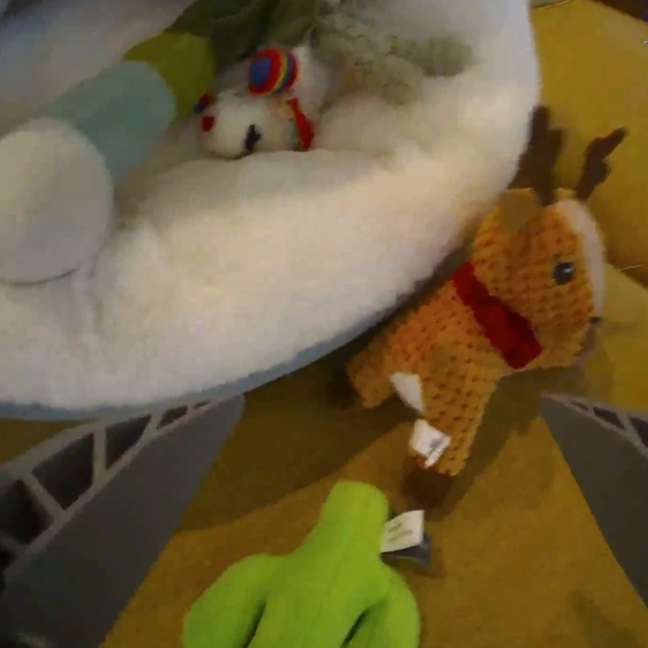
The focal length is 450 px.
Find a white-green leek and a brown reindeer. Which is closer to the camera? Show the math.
White-green leek: at (76, 147), depth ≈ 16.0 cm
Brown reindeer: at (493, 324), depth ≈ 22.3 cm
Compare the depths: 16.0 < 22.3
Closer to the camera: white-green leek
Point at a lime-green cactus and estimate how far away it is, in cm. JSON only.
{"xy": [310, 607], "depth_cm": 17.0}
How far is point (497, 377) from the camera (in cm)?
22.6
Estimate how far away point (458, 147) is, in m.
0.247
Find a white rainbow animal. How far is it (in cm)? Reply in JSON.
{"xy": [258, 115], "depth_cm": 26.0}
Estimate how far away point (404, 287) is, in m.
0.226
